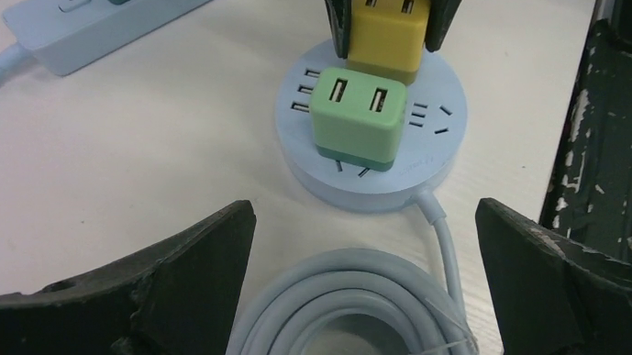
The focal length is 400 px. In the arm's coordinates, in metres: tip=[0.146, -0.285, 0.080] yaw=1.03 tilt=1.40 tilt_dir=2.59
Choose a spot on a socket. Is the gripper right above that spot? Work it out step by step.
Socket: pixel (360, 189)
Going straight down, the gripper lands at: (362, 242)
Gap right in the picture ≈ -0.002 m
Gap up in the picture ≈ 0.027 m
Picture right, in the arm's axes = (cos(yaw), sin(yaw)) = (cos(1.03), sin(1.03)) = (0.515, 0.857)
Picture up, in the arm's axes = (-sin(yaw), cos(yaw)) = (-0.857, 0.515)
Move = gap right × picture right + gap up × picture up = -0.002 × (0.515, 0.857) + 0.027 × (-0.857, 0.515) = (-0.024, 0.012) m
Target = tip + move = (0.146, -0.285) + (-0.024, 0.012) = (0.122, -0.273) m
Distance to move = √((-0.024)² + 0.012²) = 0.027 m
Lined up (within 0.02 m)? 0.027 ≥ 0.02, so no
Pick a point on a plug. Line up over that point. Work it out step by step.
Plug: pixel (357, 99)
Going straight down, the gripper lands at: (362, 242)
Gap right in the picture ≈ -0.004 m
Gap up in the picture ≈ 0.048 m
Picture right, in the arm's axes = (cos(yaw), sin(yaw)) = (cos(1.03), sin(1.03)) = (0.515, 0.857)
Picture up, in the arm's axes = (-sin(yaw), cos(yaw)) = (-0.857, 0.515)
Move = gap right × picture right + gap up × picture up = -0.004 × (0.515, 0.857) + 0.048 × (-0.857, 0.515) = (-0.043, 0.021) m
Target = tip + move = (0.146, -0.285) + (-0.043, 0.021) = (0.103, -0.264) m
Distance to move = √((-0.043)² + 0.021²) = 0.048 m
Already lined up (within 0.02 m)? 0.048 ≥ 0.02, so no
